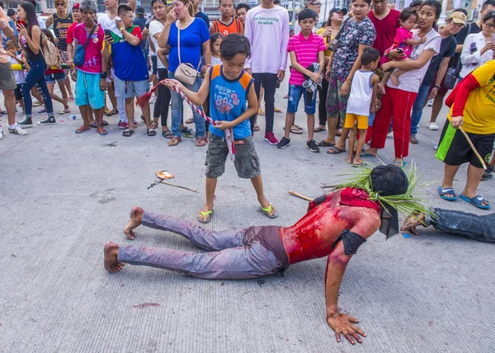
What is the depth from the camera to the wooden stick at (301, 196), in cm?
382.2
